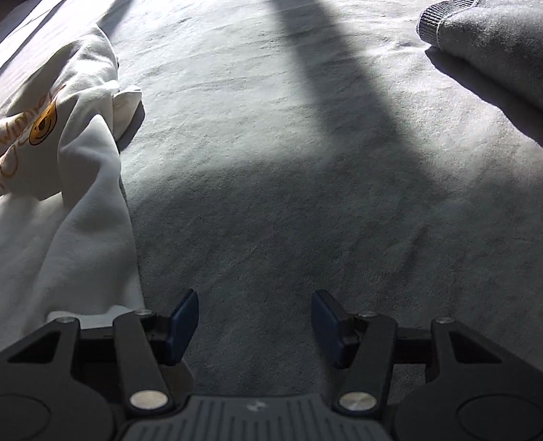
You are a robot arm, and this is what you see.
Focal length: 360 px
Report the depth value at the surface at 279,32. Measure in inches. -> 12.8in
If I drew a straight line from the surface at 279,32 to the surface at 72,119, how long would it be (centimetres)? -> 21.7cm
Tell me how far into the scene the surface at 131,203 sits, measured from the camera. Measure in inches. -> 9.2in
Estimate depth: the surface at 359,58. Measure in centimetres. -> 27.4cm
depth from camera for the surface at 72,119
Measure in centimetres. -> 24.5cm
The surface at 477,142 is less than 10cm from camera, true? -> No
